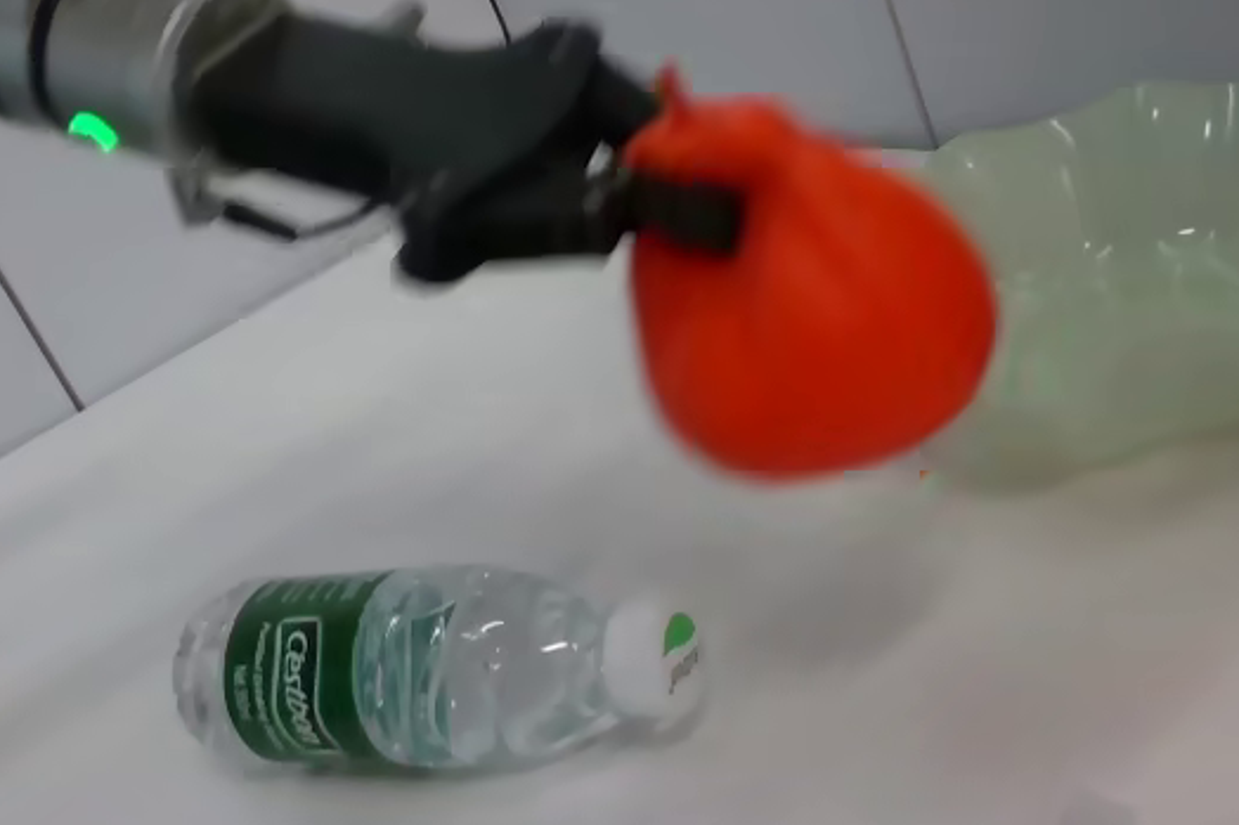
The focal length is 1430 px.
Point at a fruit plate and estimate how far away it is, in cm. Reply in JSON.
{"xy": [1133, 221], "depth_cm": 56.5}
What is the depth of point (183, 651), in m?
0.483
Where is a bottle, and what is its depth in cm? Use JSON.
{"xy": [464, 665], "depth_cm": 41.4}
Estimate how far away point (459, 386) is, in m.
0.724
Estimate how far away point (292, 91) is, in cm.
37.3
